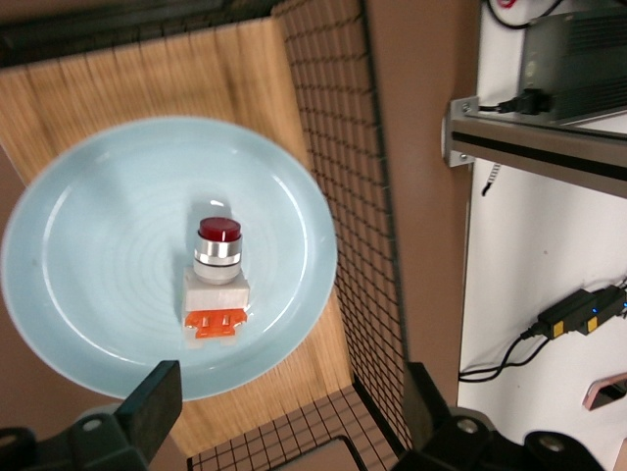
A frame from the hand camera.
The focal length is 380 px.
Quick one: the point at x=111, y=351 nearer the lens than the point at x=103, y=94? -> no
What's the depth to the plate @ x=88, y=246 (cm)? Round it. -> Looks like 21 centimetres.
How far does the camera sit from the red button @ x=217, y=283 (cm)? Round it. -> 23 centimetres, roughly.
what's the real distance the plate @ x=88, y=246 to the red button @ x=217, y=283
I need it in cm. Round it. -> About 7 centimetres, straight-line.
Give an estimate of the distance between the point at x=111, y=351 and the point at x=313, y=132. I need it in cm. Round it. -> Straight line: 19 centimetres.
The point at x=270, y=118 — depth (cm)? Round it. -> 23 centimetres or so.
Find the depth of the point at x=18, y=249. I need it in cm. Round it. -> 19 centimetres from the camera.
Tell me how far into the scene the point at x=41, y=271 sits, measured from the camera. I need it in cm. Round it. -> I'd say 21 centimetres.
